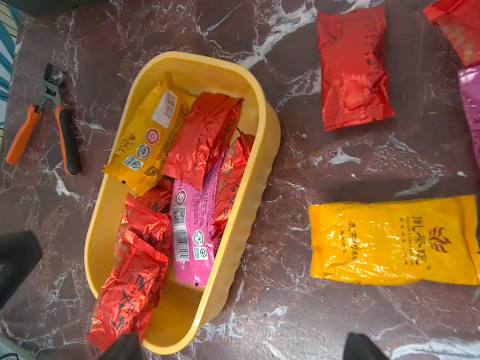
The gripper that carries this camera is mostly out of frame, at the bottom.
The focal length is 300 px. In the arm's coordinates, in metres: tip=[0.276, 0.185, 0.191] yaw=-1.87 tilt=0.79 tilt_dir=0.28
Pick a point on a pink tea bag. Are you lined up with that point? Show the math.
Pink tea bag: at (193, 204)
Going straight down, the gripper lands at: (338, 284)
Error right in the picture ≈ -0.130 m
Error up in the picture ≈ 0.060 m
Picture right, in the arm's axes = (cos(yaw), sin(yaw)) = (cos(-1.87), sin(-1.87)) = (-0.295, -0.956)
Picture up, in the arm's axes = (-sin(yaw), cos(yaw)) = (0.956, -0.295)
Move = error right × picture right + error up × picture up = -0.130 × (-0.295, -0.956) + 0.060 × (0.956, -0.295) = (0.096, 0.107) m
Target = tip + move = (0.276, 0.185) + (0.096, 0.107) = (0.372, 0.292) m
Distance to move = √(0.096² + 0.107²) = 0.144 m
Lined up (within 0.02 m)? 0.144 ≥ 0.02, so no
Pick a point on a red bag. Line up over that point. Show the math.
Red bag: at (355, 77)
Going straight down, the gripper lands at: (338, 284)
Error right in the picture ≈ 0.022 m
Error up in the picture ≈ 0.148 m
Picture right, in the arm's axes = (cos(yaw), sin(yaw)) = (cos(-1.87), sin(-1.87)) = (-0.295, -0.956)
Picture up, in the arm's axes = (-sin(yaw), cos(yaw)) = (0.956, -0.295)
Move = error right × picture right + error up × picture up = 0.022 × (-0.295, -0.956) + 0.148 × (0.956, -0.295) = (0.135, -0.065) m
Target = tip + move = (0.276, 0.185) + (0.135, -0.065) = (0.411, 0.120) m
Distance to move = √(0.135² + (-0.065)²) = 0.150 m
Lined up already (within 0.02 m)? 0.150 ≥ 0.02, so no
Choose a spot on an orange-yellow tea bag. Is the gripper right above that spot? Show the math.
Orange-yellow tea bag: at (390, 243)
Going straight down, the gripper lands at: (338, 284)
Error right in the picture ≈ 0.038 m
Error up in the picture ≈ 0.030 m
Picture right, in the arm's axes = (cos(yaw), sin(yaw)) = (cos(-1.87), sin(-1.87)) = (-0.295, -0.956)
Picture up, in the arm's axes = (-sin(yaw), cos(yaw)) = (0.956, -0.295)
Move = error right × picture right + error up × picture up = 0.038 × (-0.295, -0.956) + 0.030 × (0.956, -0.295) = (0.017, -0.045) m
Target = tip + move = (0.276, 0.185) + (0.017, -0.045) = (0.293, 0.140) m
Distance to move = √(0.017² + (-0.045)²) = 0.048 m
Lined up (within 0.02 m)? 0.048 ≥ 0.02, so no
